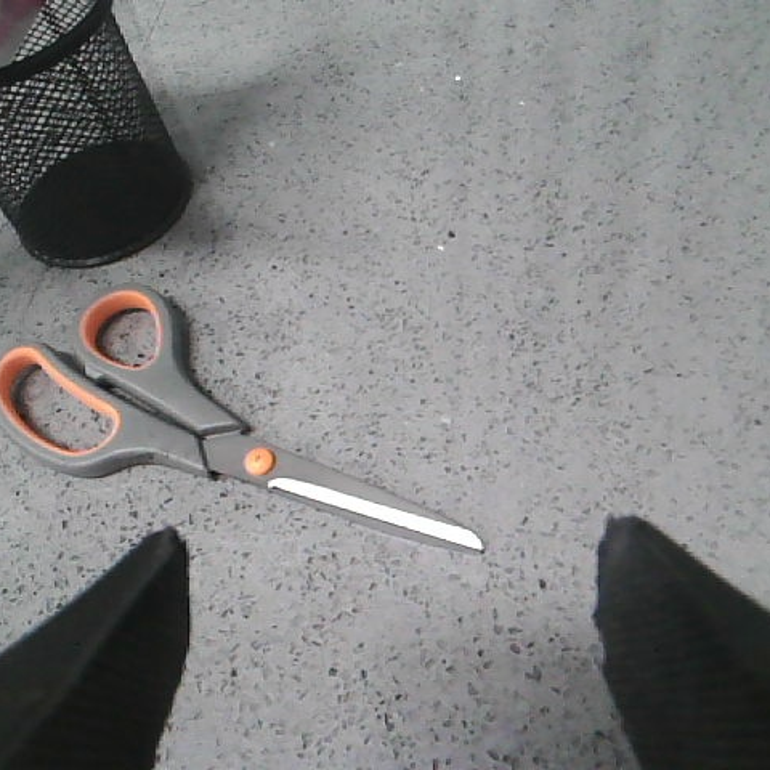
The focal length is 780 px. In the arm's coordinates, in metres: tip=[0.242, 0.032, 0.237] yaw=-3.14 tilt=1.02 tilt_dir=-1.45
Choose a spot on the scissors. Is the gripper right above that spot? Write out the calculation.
Scissors: at (164, 424)
Going straight down, the gripper lands at: (495, 754)
Error right in the image ≈ -0.106 m
Error up in the image ≈ 0.110 m
Image right, in the arm's axes = (cos(yaw), sin(yaw)) = (cos(-3.14), sin(-3.14)) = (-1.000, -0.002)
Image up, in the arm's axes = (-sin(yaw), cos(yaw)) = (0.002, -1.000)
Move = error right × image right + error up × image up = -0.106 × (-1.000, -0.002) + 0.110 × (0.002, -1.000) = (0.106, -0.110) m
Target = tip + move = (0.242, 0.032) + (0.106, -0.110) = (0.348, -0.078) m
Length of the move = √(0.106² + (-0.110)²) = 0.153 m
Lined up (within 0.02 m)? 0.153 ≥ 0.02, so no
